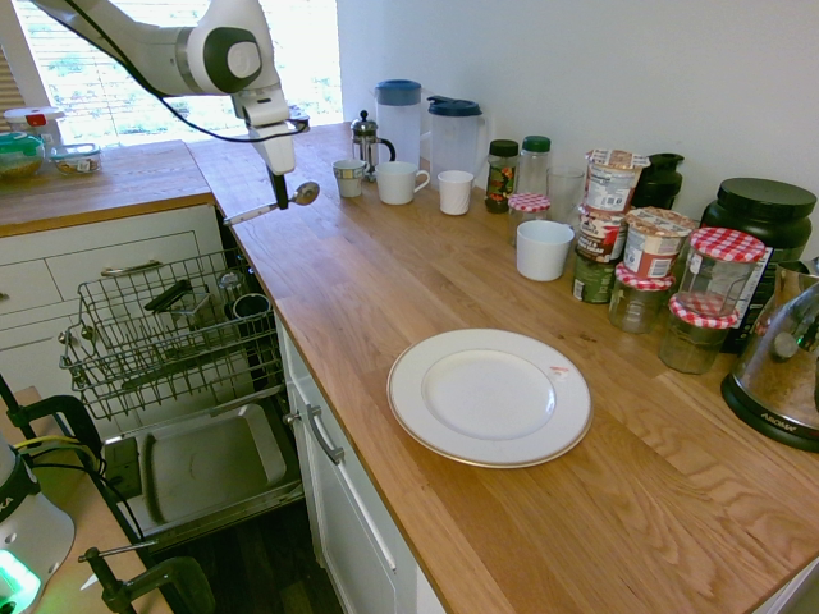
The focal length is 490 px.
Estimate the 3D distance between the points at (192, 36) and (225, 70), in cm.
5.8
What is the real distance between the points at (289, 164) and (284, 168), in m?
0.01
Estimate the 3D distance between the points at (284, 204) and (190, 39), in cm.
31.5
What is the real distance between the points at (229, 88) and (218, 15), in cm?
9.7
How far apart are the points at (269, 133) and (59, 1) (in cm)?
30.4
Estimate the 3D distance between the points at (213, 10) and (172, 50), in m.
0.08
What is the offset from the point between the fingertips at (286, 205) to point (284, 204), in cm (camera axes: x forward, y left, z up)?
-1.1, 0.0, 0.0
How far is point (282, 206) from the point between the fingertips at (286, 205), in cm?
1.2
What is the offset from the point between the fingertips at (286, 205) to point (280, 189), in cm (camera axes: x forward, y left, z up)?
-3.4, 0.1, 2.1
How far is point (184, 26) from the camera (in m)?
0.68
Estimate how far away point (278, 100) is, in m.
0.78
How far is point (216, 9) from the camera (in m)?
0.69
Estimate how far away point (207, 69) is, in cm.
66.8
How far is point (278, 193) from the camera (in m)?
0.90
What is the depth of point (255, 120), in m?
0.76
